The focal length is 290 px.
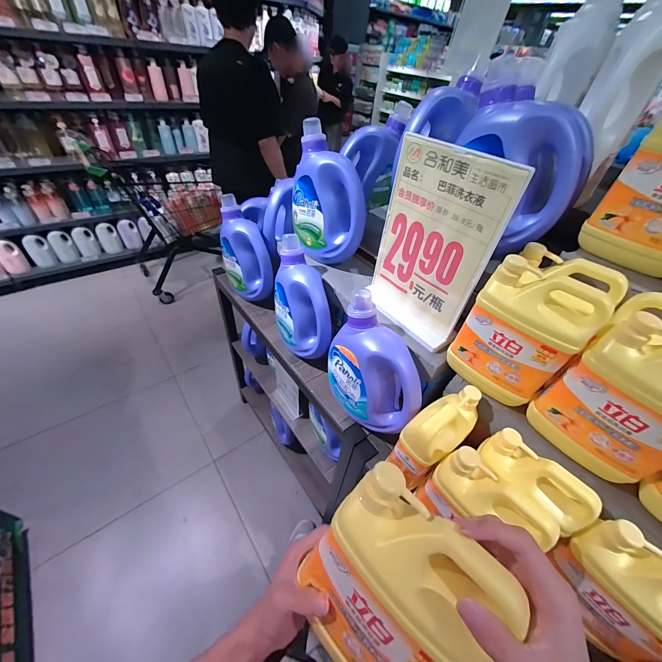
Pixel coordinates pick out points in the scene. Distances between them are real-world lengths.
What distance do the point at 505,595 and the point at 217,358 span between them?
69.45 inches

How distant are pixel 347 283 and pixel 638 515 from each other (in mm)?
623

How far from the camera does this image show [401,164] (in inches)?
19.95

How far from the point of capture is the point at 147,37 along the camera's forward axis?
6.306ft

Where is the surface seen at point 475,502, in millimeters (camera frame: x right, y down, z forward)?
(198, 235, 397)

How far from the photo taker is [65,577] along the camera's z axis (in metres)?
1.095

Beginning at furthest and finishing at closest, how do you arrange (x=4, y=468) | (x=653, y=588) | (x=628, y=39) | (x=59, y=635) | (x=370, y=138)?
(x=4, y=468), (x=59, y=635), (x=370, y=138), (x=628, y=39), (x=653, y=588)

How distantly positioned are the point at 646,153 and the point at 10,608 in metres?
1.998

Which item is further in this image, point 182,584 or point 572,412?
point 182,584

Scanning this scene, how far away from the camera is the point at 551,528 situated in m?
0.355

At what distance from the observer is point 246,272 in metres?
0.874

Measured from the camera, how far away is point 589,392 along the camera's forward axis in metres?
0.378

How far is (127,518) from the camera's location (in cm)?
126.2

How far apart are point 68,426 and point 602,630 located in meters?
2.164

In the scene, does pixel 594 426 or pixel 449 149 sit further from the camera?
pixel 449 149

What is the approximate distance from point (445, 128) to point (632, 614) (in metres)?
0.846

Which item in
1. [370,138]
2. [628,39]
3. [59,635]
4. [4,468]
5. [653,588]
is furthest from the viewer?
[4,468]

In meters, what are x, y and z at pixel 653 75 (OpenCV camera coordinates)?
(0.551, -0.435, 0.494)

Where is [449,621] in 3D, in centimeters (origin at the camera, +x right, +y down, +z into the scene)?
(8.7, 21.4, 21.4)

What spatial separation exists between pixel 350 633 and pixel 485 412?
38.3cm

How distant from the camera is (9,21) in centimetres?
158.3

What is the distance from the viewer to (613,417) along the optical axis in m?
0.367

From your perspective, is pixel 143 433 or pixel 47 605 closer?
pixel 47 605
